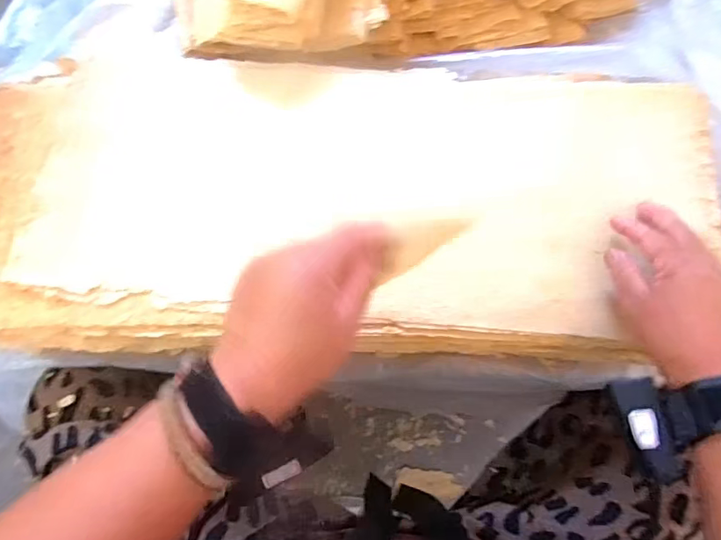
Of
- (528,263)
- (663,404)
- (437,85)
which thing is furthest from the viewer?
(437,85)

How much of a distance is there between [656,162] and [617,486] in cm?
31.9

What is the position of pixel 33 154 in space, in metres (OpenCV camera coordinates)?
(-0.336, -0.121, 0.502)

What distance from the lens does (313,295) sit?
0.940 feet

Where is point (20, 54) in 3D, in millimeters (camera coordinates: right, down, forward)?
(-509, -324, 724)

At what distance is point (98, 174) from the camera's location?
50.5 cm

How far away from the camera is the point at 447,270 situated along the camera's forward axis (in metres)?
0.47

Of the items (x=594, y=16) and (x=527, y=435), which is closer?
(x=527, y=435)

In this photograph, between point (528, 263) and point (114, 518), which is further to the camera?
point (528, 263)

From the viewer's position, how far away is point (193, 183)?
1.695 ft

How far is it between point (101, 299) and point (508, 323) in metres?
0.38

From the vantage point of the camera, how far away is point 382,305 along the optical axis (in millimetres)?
458

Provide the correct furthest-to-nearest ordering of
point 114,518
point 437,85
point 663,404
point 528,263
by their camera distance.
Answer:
point 437,85 → point 528,263 → point 663,404 → point 114,518

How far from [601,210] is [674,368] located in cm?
17.5

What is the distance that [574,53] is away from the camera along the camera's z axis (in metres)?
0.54

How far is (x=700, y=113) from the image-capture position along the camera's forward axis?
19.60 inches

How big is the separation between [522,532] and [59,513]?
39.8cm

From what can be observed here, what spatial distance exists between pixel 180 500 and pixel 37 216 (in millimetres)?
354

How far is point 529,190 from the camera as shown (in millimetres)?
505

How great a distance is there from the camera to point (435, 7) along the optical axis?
23.37 inches

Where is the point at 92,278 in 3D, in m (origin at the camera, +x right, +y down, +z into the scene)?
(-0.252, 0.007, 0.467)

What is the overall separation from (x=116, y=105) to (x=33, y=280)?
0.654ft

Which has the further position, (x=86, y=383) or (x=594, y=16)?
(x=594, y=16)
